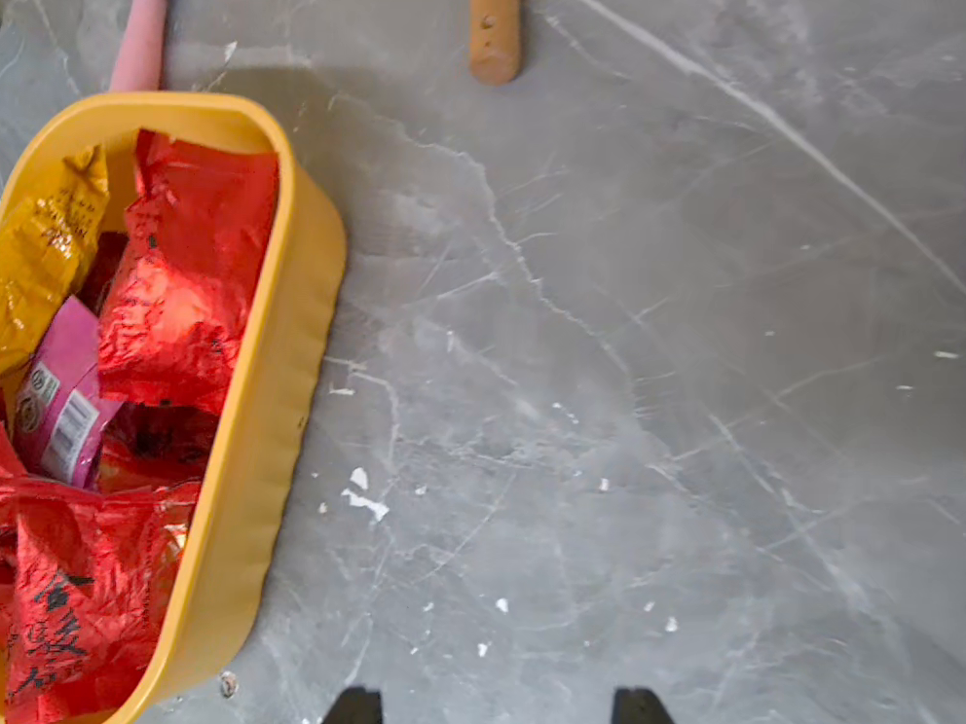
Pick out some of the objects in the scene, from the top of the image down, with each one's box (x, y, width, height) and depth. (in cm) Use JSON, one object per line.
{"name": "red foil packet", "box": [98, 131, 181, 284], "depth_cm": 24.1}
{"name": "pink snack packet", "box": [14, 298, 110, 190], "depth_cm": 26.4}

